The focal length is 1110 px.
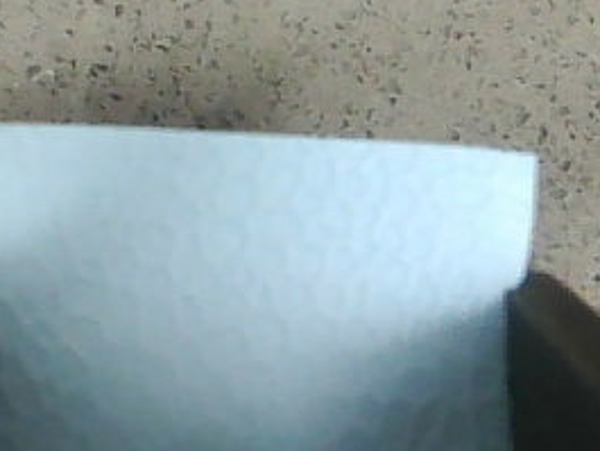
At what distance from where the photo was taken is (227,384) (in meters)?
0.109

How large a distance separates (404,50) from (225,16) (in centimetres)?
4.4

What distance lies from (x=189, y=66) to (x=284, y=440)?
15.9cm

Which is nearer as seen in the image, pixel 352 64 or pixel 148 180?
pixel 148 180

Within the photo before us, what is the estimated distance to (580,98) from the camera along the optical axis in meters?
0.276

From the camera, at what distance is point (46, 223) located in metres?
0.107

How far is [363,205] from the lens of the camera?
111mm

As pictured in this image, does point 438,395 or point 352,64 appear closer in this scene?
point 438,395

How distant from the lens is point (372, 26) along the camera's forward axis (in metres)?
0.267

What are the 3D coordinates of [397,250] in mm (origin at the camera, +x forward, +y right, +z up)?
(111, 10, -2)

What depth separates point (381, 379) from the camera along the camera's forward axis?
111 millimetres

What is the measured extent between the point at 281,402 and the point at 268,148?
0.024 metres

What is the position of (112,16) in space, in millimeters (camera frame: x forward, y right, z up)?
(254, -44, 48)

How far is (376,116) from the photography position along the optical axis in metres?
0.265

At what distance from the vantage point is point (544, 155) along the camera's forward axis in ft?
0.895

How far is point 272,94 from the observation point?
26.0 centimetres

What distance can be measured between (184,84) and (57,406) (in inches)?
6.15

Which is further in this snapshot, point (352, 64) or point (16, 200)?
point (352, 64)

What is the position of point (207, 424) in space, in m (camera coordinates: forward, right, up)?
(0.109, -0.009, -0.019)
